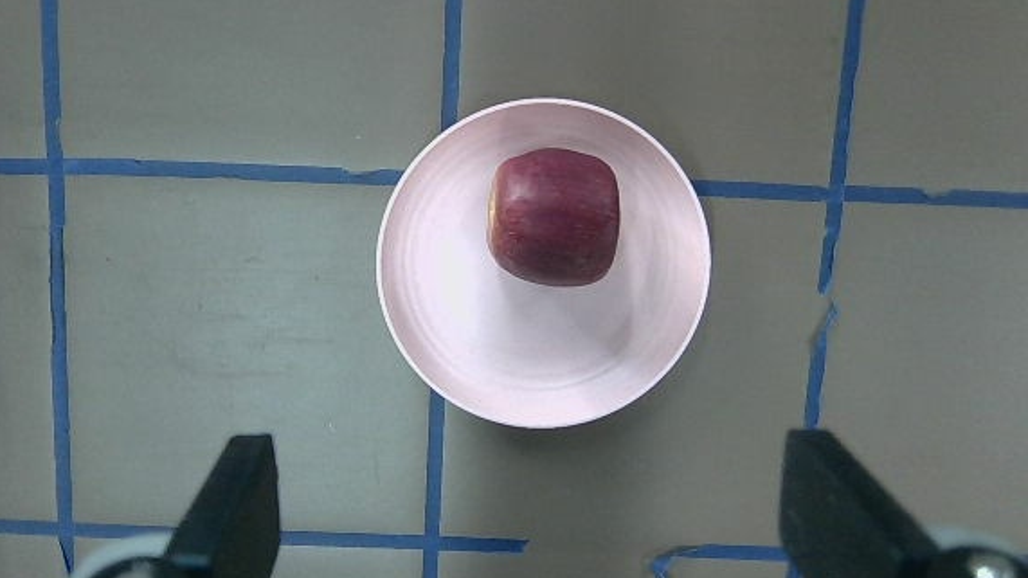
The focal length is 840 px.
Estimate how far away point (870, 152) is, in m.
0.514
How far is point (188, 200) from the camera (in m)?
0.516
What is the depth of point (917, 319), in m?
0.530
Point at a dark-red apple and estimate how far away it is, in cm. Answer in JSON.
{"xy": [553, 204], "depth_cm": 43.6}
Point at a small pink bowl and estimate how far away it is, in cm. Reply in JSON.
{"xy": [526, 353], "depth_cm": 52.5}
